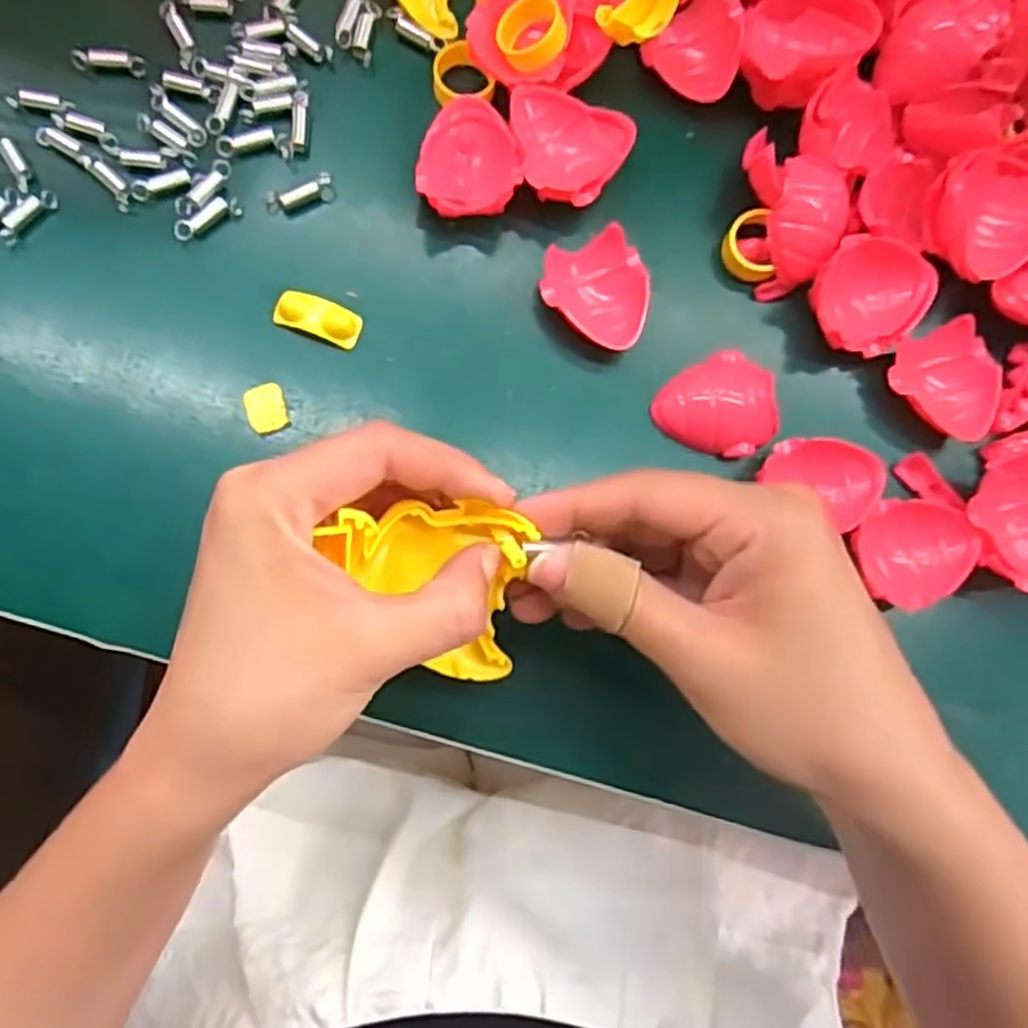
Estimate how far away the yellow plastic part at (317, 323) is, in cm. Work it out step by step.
Edge pixels: (276, 302), (360, 334)
Physical span ≈ 3.4 cm
Apparent span = √((360 − 276)² + (334 − 302)²) = 90 px
Focal length ≈ 800 px
Distance from the camera = focal length × physical span / apparent span = 800 × 3.4 / 90 = 30.2 cm
